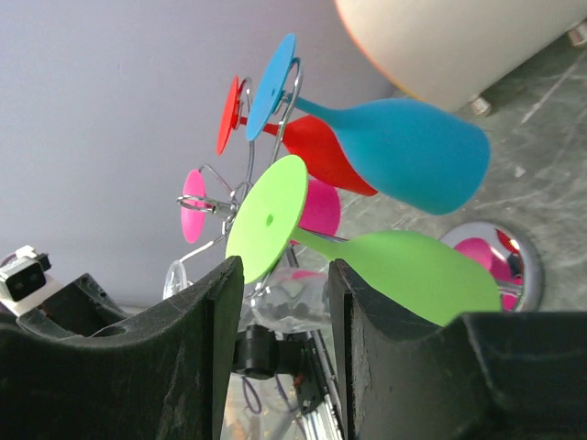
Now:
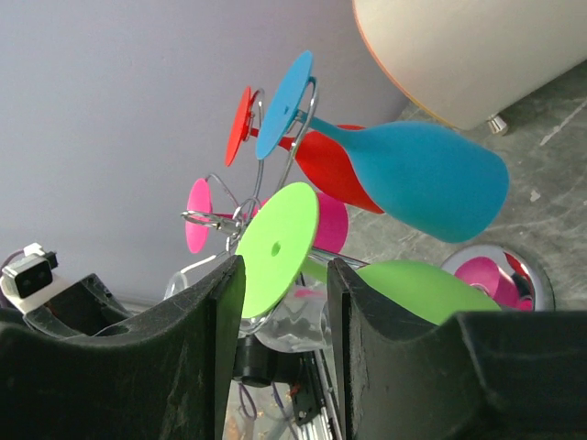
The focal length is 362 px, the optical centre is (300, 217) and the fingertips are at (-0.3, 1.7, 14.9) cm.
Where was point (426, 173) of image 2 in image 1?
[410, 146]
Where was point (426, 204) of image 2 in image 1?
[412, 176]
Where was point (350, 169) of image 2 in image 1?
[338, 147]
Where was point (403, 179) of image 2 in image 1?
[388, 153]
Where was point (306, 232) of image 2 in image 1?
[297, 199]
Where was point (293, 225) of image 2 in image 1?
[284, 196]
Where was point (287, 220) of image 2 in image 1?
[278, 192]
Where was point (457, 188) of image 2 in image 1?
[441, 159]
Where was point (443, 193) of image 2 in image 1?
[428, 165]
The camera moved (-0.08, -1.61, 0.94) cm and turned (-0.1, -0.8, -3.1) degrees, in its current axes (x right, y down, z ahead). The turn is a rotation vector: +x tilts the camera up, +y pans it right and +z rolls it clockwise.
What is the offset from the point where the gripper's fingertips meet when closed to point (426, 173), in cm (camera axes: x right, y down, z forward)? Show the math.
Match in image 1: (410, 146)
Lens distortion: small
Corrected for the turn = (410, 146) rotated by (0.1, 0.8, 3.1) degrees = (419, 151)
Shift in y = 151 - 173 = -22 px
Pixels from centre = 151 - 217 = -66 px
Depth = (focal length × move down - pixels from centre × move ahead) / shift = (362 × (-1.61) - (-66) × 0.94) / (-22) = (-582.82 - (-62.04)) / (-22) = -520.78 / (-22) = 23.7 cm
Right of the camera = (x - centre x) × depth / focal length = (426 - 300) × 23.7 / 362 = 8.2 cm
Down from the camera = (y - centre y) × depth / focal length = (173 - 217) × 23.7 / 362 = -2.9 cm
Offset = (right, down, depth) - fingertips = (8.2, -2.9, 23.7) - (-0.3, 1.7, 14.9) = (8.5, -4.6, 8.8) cm
Between the fingers? no
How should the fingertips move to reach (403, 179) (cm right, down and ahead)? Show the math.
Match in image 1: (388, 153)
Lens distortion: small
Corrected for the turn = (388, 153) rotated by (0.1, 0.8, 3.1) degrees = (397, 157)
Shift in y = 157 - 179 = -22 px
Pixels from centre = 157 - 217 = -60 px
Depth = (focal length × move down - pixels from centre × move ahead) / shift = (362 × (-1.61) - (-60) × 0.94) / (-22) = (-582.82 - (-56.4)) / (-22) = -526.42 / (-22) = 23.9 cm
Right of the camera = (x - centre x) × depth / focal length = (403 - 300) × 23.9 / 362 = 6.8 cm
Down from the camera = (y - centre y) × depth / focal length = (179 - 217) × 23.9 / 362 = -2.5 cm
Offset = (right, down, depth) - fingertips = (6.8, -2.5, 23.9) - (-0.3, 1.7, 14.9) = (7.1, -4.2, 9.0) cm
Between the fingers? no
